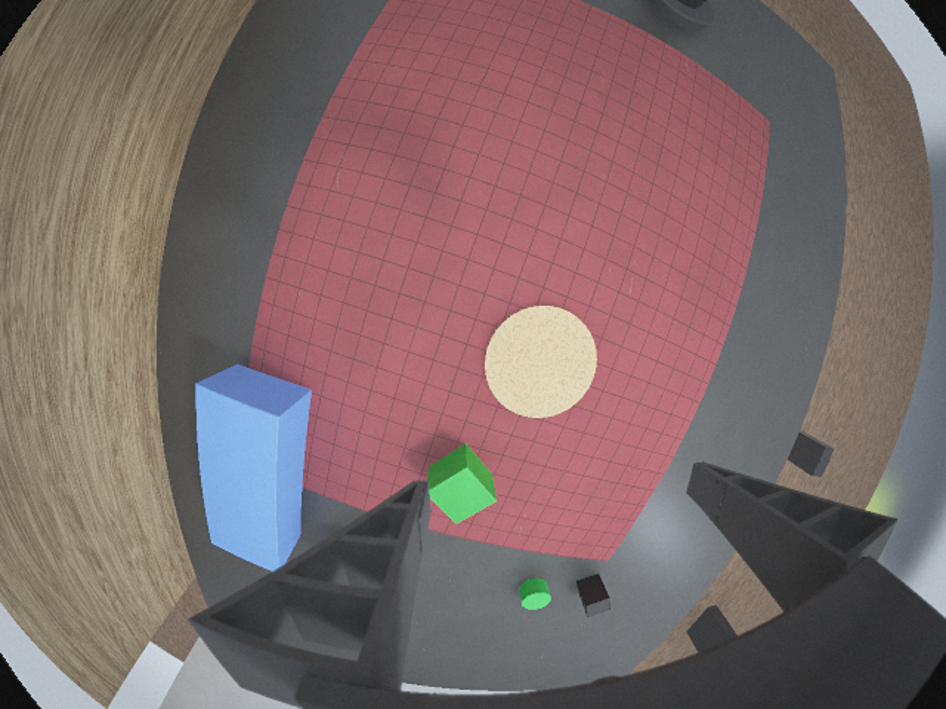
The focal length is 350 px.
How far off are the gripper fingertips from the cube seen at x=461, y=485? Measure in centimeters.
18.0 centimetres.
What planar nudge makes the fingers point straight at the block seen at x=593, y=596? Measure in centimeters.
Right: 11.1 centimetres, down: 27.3 centimetres.
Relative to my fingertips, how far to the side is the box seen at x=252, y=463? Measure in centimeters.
Left: 21.3 centimetres.
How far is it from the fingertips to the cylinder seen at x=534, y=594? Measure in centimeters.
32.3 centimetres.
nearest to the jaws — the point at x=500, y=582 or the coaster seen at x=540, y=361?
The coaster seen at x=540, y=361.
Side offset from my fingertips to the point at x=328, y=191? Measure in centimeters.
Left: 15.4 centimetres.
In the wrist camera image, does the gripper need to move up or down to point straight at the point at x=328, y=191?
Up.
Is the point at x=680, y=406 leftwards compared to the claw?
No.
